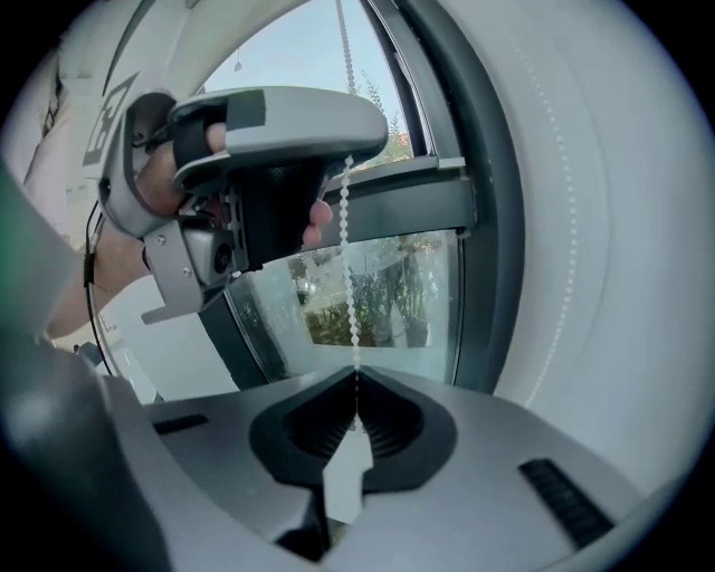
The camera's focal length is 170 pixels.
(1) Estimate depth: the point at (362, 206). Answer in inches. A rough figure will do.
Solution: 9 inches
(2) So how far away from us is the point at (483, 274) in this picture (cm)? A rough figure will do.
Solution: 20 centimetres
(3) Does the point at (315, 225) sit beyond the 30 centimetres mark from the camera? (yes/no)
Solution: no
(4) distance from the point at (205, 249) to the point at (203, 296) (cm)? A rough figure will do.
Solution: 4 centimetres
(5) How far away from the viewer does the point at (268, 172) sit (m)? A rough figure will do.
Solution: 0.10 metres
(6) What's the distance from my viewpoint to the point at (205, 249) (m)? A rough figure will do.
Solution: 0.08 metres
